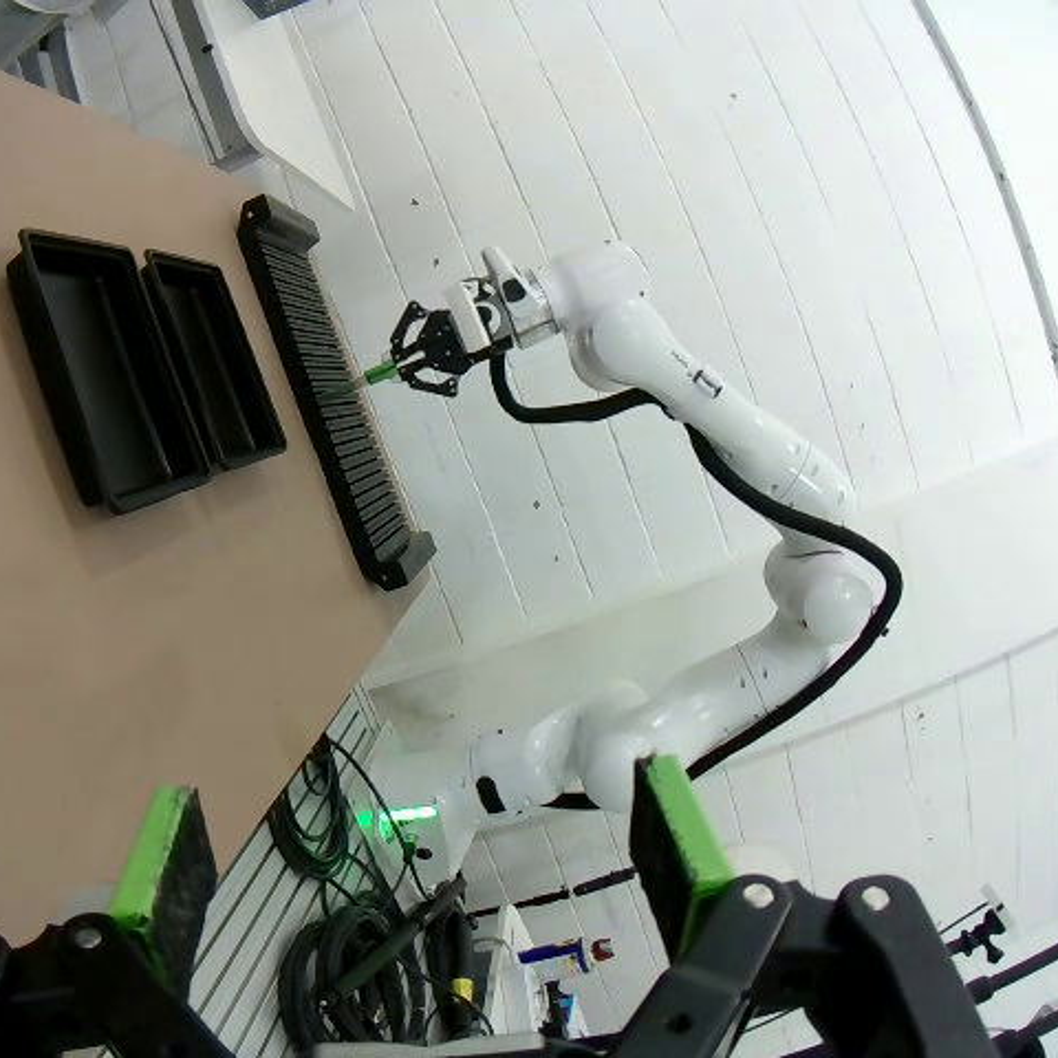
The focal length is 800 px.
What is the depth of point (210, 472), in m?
0.567
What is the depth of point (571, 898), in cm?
205.4
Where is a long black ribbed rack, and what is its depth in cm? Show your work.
Location: (393, 552)
Edge pixels: (262, 198), (406, 582)
Span in pixels = √((406 − 262)² + (582 − 198)²) = 410 px
Physical span ≈ 46.9 cm
Depth = focal length × physical span / span in pixels = 800 × 46.9 / 410 = 91.5 cm
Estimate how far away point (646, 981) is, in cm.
226.5
